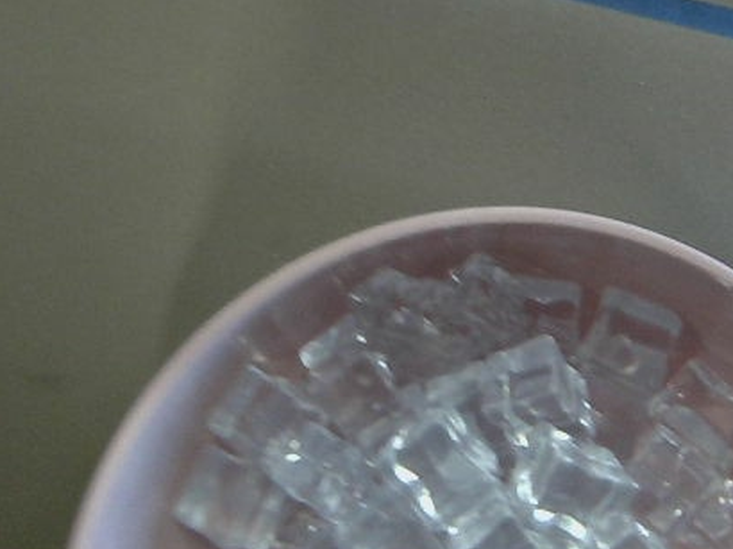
Is the ice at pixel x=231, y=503 too wide for gripper fingers that max out at 7 centimeters? True or false?
False.
Does the ice have to shift right or left so it's in the horizontal middle of the photo?
Right.
